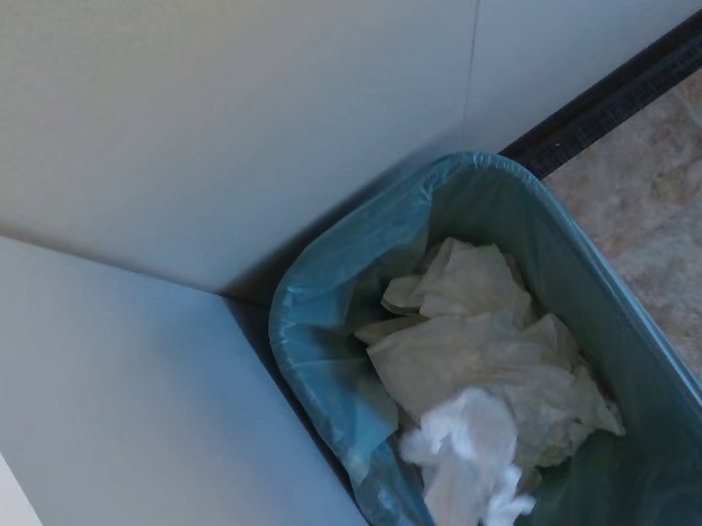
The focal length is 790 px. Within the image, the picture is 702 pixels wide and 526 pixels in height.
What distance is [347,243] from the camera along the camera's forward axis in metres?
0.576

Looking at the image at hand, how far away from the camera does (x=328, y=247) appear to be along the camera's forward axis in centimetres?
57.8

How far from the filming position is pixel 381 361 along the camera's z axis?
0.720m

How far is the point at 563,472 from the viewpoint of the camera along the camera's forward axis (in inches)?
29.13

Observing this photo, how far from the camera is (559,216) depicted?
595mm

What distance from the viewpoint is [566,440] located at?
0.733 metres
